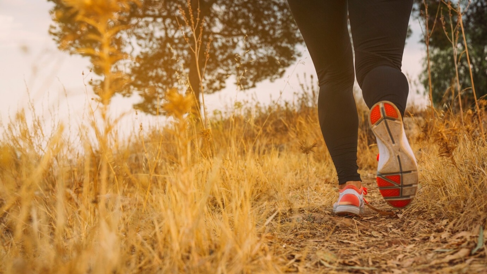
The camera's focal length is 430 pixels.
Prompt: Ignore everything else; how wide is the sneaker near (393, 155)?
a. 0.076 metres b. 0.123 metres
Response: a

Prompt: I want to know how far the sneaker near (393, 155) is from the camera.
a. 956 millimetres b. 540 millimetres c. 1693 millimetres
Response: a

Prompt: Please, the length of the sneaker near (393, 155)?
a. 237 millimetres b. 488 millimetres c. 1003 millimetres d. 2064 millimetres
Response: a

